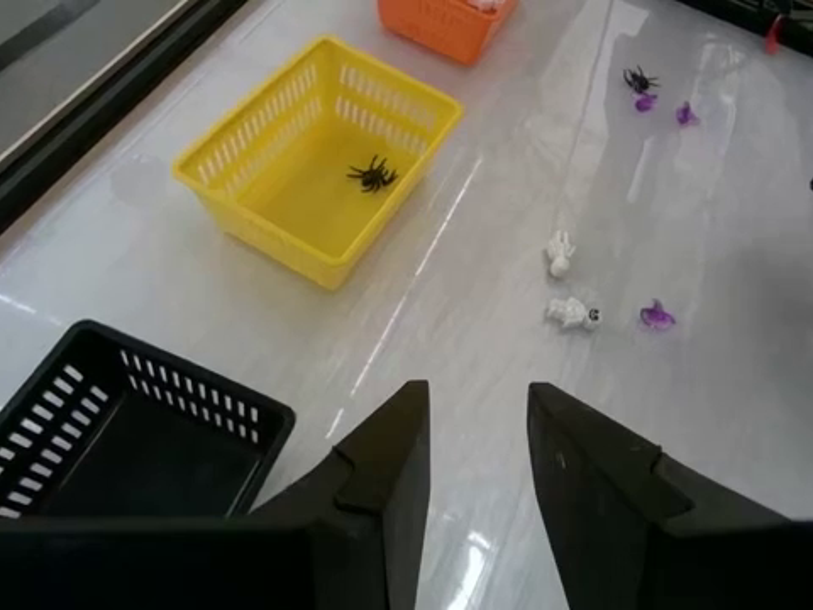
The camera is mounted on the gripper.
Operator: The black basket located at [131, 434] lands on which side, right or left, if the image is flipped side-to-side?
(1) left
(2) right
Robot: 2
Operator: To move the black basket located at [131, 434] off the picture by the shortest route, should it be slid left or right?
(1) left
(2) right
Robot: 1
